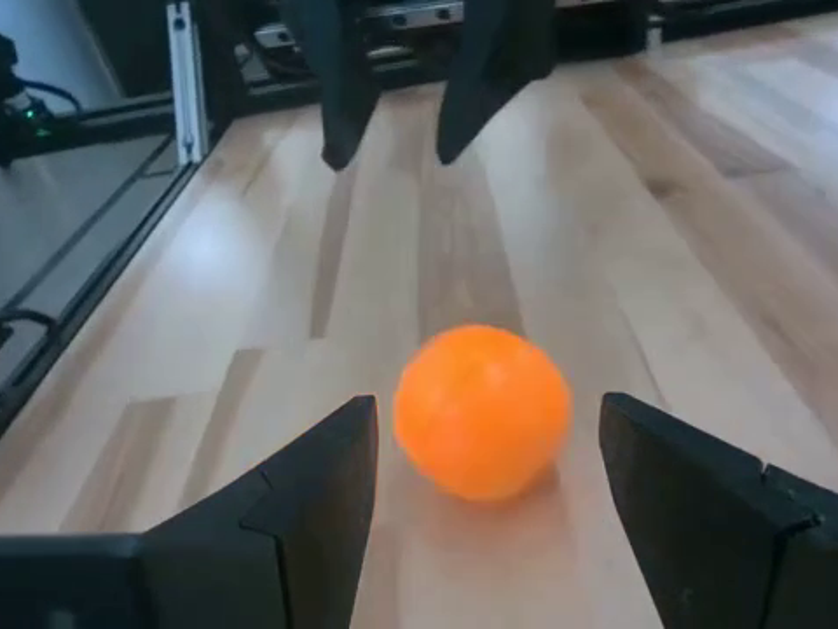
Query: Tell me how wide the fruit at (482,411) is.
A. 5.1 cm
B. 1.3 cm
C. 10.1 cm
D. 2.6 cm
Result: A.
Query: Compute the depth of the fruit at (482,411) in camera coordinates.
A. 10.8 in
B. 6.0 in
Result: B.
